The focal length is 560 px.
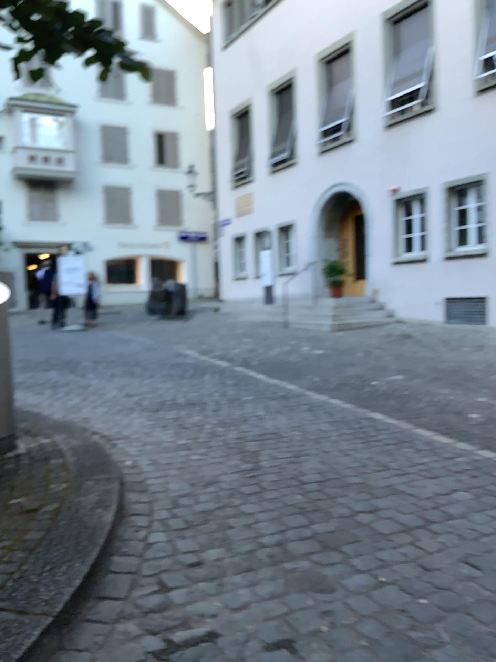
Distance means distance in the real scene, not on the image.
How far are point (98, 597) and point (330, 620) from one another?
885mm

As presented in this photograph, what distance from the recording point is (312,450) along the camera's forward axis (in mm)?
4277

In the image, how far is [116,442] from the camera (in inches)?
161

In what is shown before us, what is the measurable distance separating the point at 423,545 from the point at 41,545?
1.78 metres

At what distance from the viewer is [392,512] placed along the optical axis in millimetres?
3146

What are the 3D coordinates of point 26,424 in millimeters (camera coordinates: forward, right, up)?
(4246, -1672, -758)

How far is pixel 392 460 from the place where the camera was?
409cm

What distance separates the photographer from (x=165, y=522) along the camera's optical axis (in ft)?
9.38

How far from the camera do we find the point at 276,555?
102 inches

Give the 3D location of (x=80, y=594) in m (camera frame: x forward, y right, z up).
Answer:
(2.13, -0.63, -1.03)

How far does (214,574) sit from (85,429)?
2188 millimetres

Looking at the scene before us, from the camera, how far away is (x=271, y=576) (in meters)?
2.40

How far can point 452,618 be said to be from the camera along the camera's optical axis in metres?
2.16

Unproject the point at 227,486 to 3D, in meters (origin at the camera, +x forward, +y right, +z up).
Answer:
(3.44, -0.12, -0.99)

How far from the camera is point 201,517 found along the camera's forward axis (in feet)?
9.72
